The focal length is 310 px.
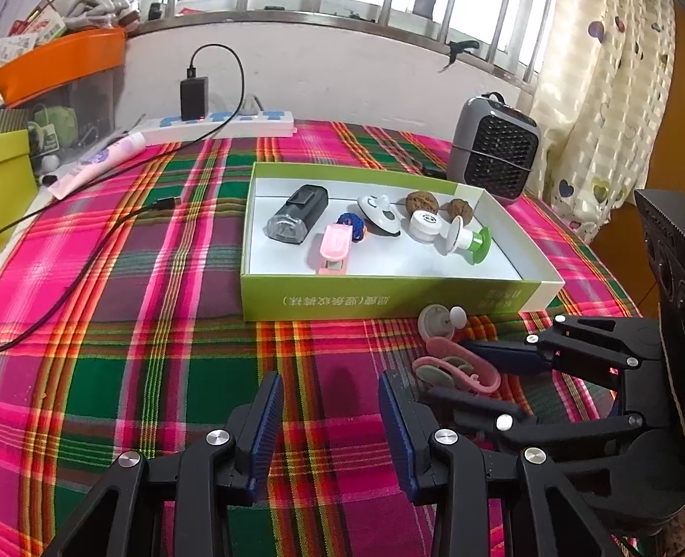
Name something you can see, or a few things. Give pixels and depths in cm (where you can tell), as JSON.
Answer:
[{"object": "black light", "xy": [298, 212], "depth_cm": 21.3}, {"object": "clip", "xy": [459, 371], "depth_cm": 14.5}, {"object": "grey heater", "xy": [494, 153], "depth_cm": 31.2}, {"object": "white-green spool", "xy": [467, 237], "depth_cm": 23.3}, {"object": "orange-lidded bin", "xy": [54, 64]}, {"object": "black cable", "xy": [73, 287]}]

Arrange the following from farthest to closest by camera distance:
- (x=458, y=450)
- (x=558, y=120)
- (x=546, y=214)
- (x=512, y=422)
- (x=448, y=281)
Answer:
1. (x=558, y=120)
2. (x=546, y=214)
3. (x=448, y=281)
4. (x=512, y=422)
5. (x=458, y=450)

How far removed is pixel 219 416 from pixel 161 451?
0.034 m

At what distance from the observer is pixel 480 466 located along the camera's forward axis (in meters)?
0.061

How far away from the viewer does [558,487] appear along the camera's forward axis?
0.047 metres

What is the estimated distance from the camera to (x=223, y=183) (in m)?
0.275

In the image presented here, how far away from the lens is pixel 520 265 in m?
0.250

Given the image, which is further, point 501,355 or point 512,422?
point 501,355

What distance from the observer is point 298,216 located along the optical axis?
0.210 meters

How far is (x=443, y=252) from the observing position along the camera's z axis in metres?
0.250

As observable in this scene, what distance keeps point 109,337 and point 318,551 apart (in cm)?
15.7

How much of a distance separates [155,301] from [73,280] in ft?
0.269

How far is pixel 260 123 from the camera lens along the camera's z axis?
382 mm

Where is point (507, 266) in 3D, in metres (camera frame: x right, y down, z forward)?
(0.154, -0.013, 0.256)

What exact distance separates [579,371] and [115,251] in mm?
313

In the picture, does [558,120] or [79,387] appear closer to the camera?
[79,387]

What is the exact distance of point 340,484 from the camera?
11.0 centimetres

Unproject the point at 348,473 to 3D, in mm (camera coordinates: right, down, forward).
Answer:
(4, 85, 115)
